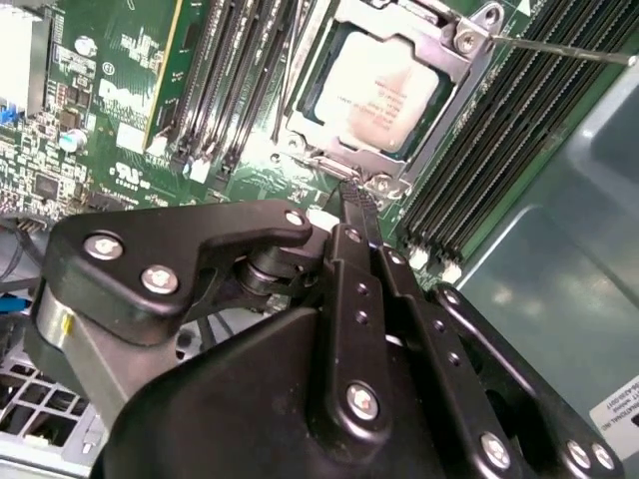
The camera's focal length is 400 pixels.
**Tell me the distance from the viewpoint to the thin metal lever at column 562, row 49. Answer in a sentence.**
The z-distance from the camera to the thin metal lever at column 562, row 49 is 12.2 cm.

**Please determine whether the point at column 210, row 218 is closer to the camera than the cpu at column 374, row 86. Reply YES or NO.**
YES.

**What distance separates the point at column 405, row 371 from the camera? Answer in a sentence.**
From where the picture was taken, the point at column 405, row 371 is about 8.5 cm away.

**Is the point at column 391, row 164 further away from the camera than the point at column 19, row 235? Reply YES or NO.**
NO.

**What's the range from the camera to the point at column 567, row 421? Answer in a sentence.**
The z-distance from the camera to the point at column 567, row 421 is 8.6 cm.

**How far from the camera would you say the point at column 92, row 40 is? Answer in a sentence.**
From the lens, the point at column 92, row 40 is about 16.7 cm away.

**From where this photo was taken, how far away is the point at column 427, row 423? Answer in a sentence.**
The distance between the lens and the point at column 427, row 423 is 7.4 cm.

**Give the 3D distance separating the cpu at column 374, row 86 and the point at column 19, row 235. Answer in a sentence.**
distance from the cpu at column 374, row 86 to the point at column 19, row 235 is roughly 20.5 cm

